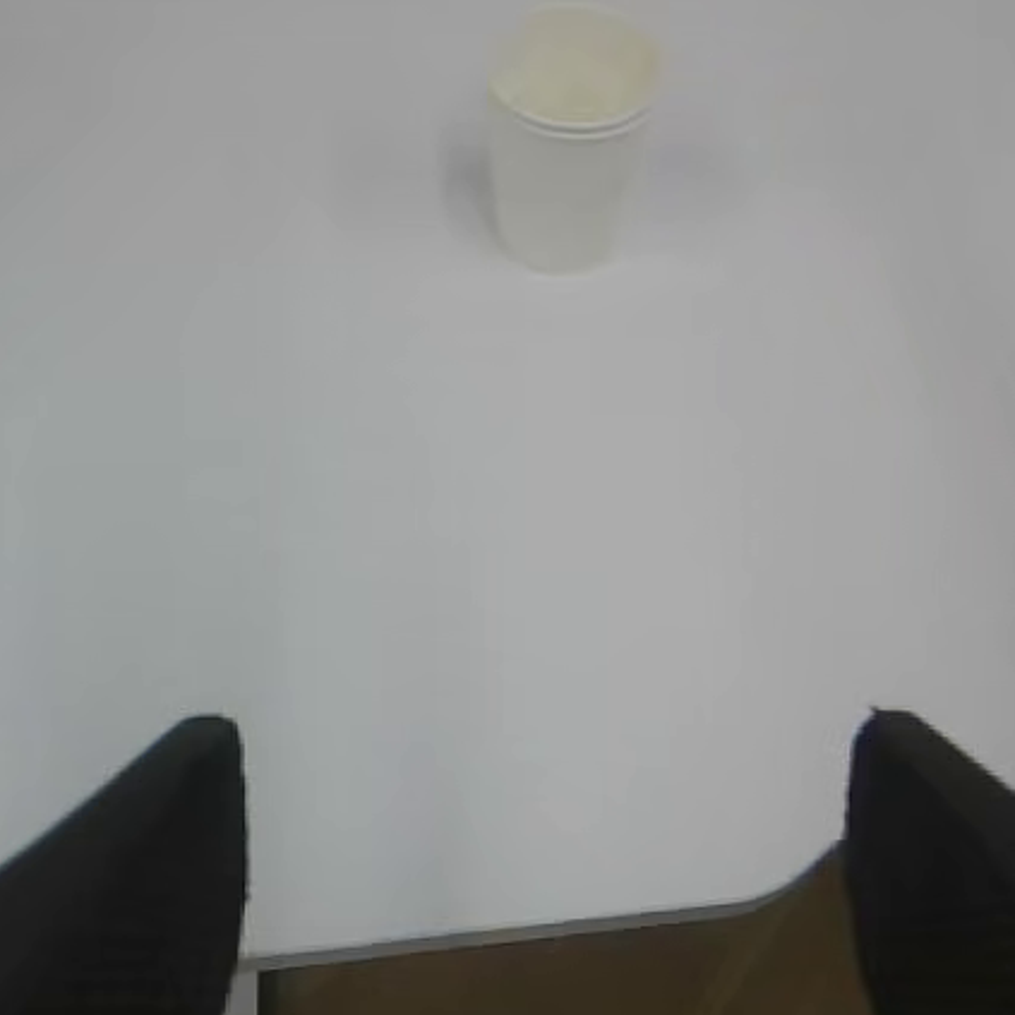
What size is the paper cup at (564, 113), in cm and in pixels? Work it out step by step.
Actual size ≈ 10.4 cm
Endpoints: (526, 264), (592, 8)
Apparent size = sqrt((592 - 526)^2 + (264 - 8)^2) = 264 px
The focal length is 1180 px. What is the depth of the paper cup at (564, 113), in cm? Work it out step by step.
Depth = focal length * actual size / apparent size = 1180 * 10.4 / 264 = 46.5 cm
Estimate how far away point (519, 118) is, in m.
0.44
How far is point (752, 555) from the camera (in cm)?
43.6
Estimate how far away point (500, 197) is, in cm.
49.7
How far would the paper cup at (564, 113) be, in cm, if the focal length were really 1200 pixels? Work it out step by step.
Depth = focal length * actual size / apparent size = 1200 * 10.4 / 264 = 47.3 cm
